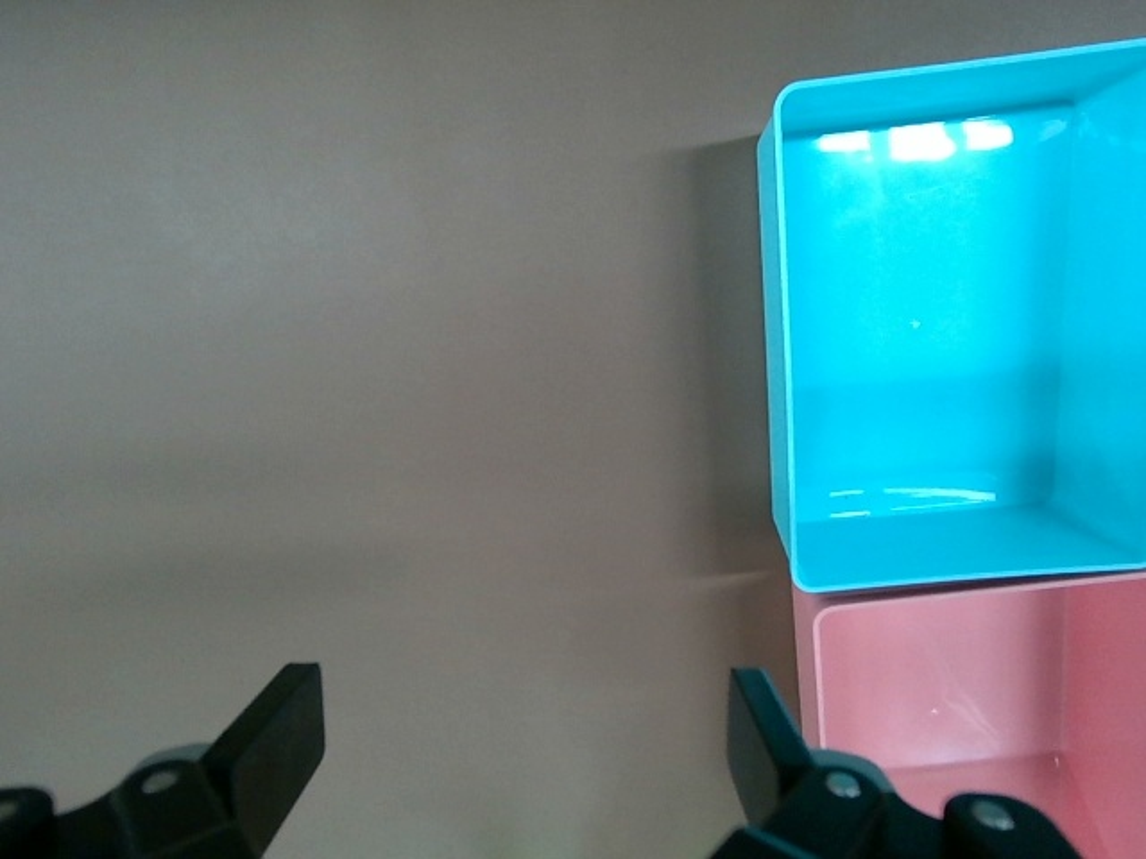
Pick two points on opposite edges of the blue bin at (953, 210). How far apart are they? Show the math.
Actual span ≈ 31.1 cm
Edge pixels: (950, 65), (971, 578)
Apparent span = √((971 - 950)² + (578 - 65)²) = 513 px
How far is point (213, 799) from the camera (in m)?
0.106
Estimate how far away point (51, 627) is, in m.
0.600
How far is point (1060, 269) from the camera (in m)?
0.500
